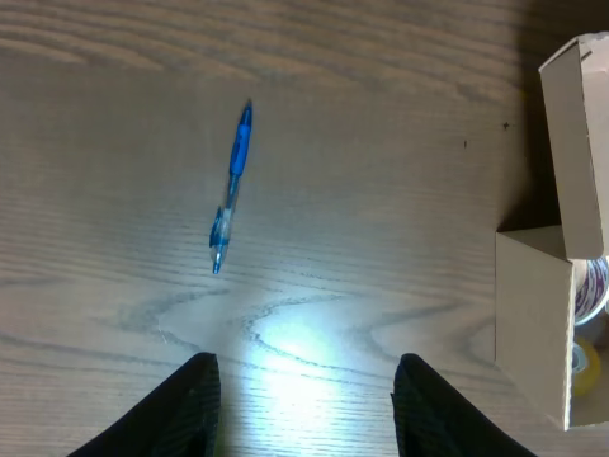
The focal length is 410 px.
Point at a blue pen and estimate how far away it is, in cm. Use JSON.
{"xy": [222, 224], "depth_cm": 35.0}
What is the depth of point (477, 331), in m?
0.395
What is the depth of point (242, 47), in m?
0.326
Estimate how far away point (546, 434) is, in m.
0.425
